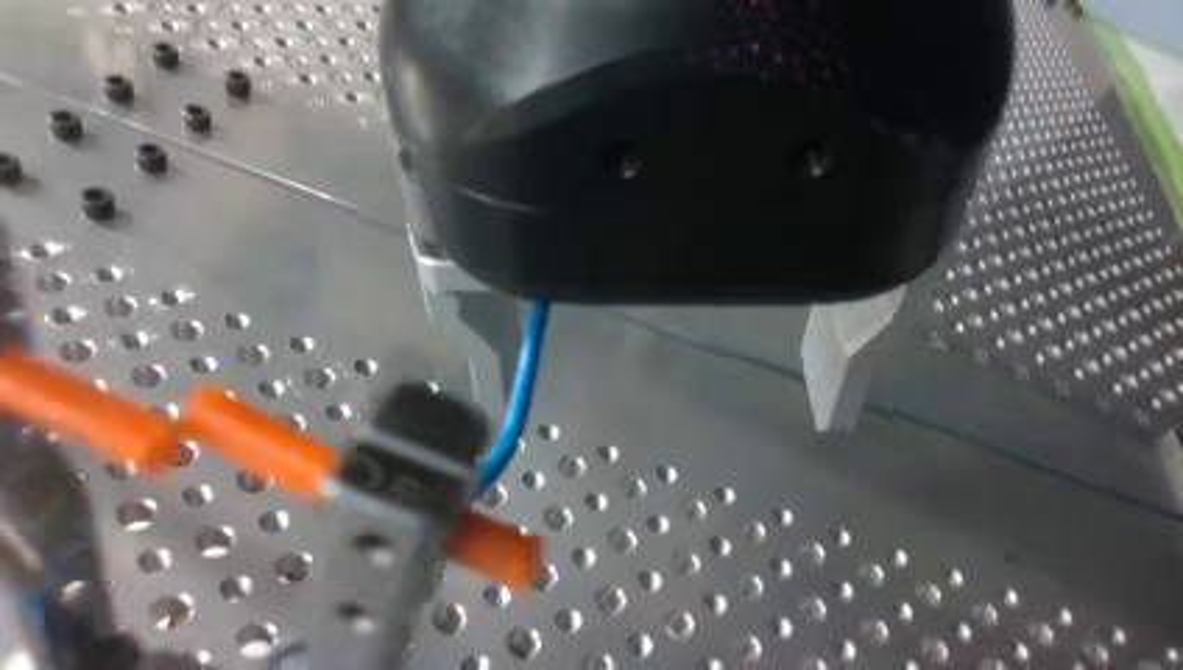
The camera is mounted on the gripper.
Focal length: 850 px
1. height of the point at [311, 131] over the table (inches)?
0.0
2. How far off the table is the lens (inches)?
8.0
